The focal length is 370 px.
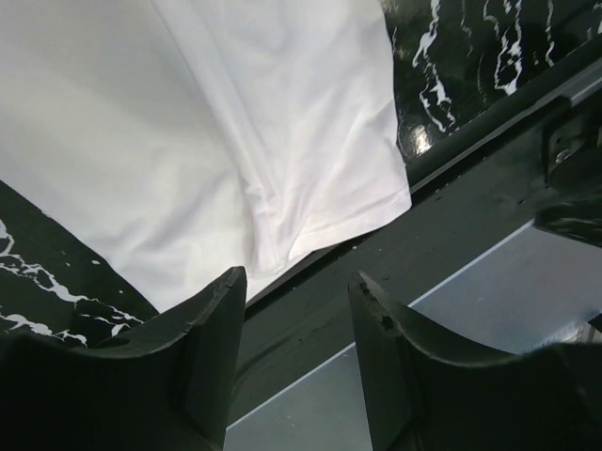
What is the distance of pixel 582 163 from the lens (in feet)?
0.52

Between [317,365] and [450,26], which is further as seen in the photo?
[317,365]

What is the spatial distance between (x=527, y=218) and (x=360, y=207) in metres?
0.23

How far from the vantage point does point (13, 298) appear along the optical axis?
226 millimetres

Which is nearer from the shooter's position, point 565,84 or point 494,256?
point 565,84

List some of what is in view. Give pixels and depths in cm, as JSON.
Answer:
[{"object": "grey metal rail", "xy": [489, 310], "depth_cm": 46.8}]

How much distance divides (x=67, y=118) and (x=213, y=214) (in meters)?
0.09

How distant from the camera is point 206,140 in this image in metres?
0.21

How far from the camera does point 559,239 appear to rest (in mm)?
432

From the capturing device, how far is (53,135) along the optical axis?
0.586 feet

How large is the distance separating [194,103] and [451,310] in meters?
0.37

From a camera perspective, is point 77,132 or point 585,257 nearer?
point 77,132

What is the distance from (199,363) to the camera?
82 mm

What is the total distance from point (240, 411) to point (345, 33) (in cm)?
36.1

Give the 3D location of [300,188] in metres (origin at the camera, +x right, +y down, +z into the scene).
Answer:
(-0.001, -0.026, 0.233)

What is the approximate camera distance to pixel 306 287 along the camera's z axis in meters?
0.32

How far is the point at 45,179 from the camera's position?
0.19 m

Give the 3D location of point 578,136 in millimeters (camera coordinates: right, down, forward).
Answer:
(250, -83, 327)
